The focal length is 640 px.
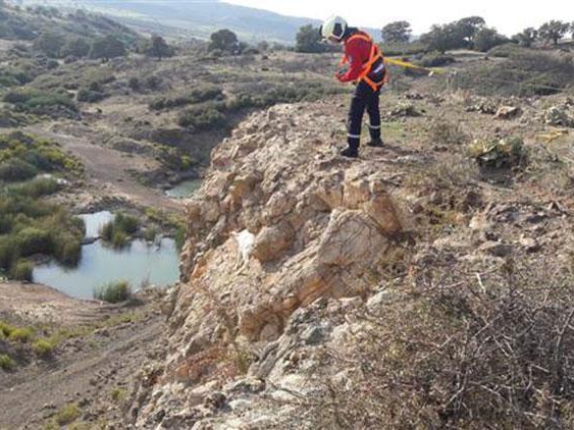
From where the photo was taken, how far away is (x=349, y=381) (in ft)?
11.7

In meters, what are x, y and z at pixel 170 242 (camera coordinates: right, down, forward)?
(-4.57, 1.06, 25.47)

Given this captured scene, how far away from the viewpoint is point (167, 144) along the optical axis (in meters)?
39.1

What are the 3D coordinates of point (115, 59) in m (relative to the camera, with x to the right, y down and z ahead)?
(-16.69, -15.16, 63.30)

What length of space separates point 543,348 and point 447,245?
250 cm

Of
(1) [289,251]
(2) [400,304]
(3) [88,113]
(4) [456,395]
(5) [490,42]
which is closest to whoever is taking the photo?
(4) [456,395]

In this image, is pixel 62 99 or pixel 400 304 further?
pixel 62 99

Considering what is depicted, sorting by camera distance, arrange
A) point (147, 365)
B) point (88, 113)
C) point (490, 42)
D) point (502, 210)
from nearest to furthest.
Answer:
point (502, 210), point (147, 365), point (490, 42), point (88, 113)

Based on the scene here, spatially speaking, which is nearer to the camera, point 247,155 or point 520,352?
point 520,352

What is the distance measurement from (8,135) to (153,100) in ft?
37.2

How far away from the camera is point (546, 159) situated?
7.67 m

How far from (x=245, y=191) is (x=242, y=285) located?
218 centimetres

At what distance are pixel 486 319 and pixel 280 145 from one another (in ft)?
21.5

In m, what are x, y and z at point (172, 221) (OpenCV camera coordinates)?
(-4.81, 0.28, 27.33)

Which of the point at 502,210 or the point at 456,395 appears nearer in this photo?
the point at 456,395

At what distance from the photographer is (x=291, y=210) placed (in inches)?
308

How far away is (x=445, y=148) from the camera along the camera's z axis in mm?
8380

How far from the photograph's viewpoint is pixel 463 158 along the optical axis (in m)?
7.31

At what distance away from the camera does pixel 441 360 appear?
126 inches

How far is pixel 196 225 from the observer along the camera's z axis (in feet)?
38.0

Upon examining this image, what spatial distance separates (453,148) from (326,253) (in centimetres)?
285

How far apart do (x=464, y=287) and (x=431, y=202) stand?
2.88 meters

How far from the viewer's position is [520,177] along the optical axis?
7218 mm
